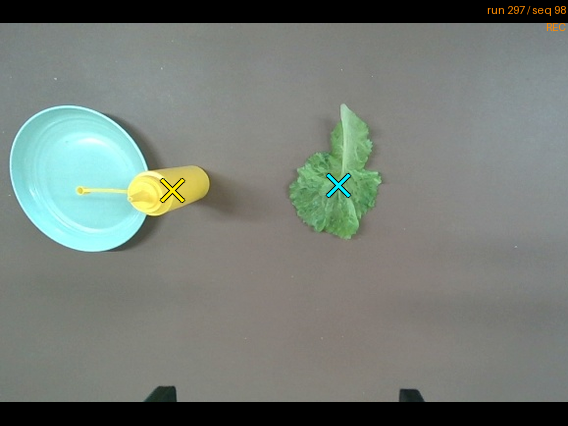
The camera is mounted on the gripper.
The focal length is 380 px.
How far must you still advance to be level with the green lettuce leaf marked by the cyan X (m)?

0.367 m

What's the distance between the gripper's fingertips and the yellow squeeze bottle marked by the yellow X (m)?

0.318 m

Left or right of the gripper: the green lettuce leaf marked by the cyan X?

right

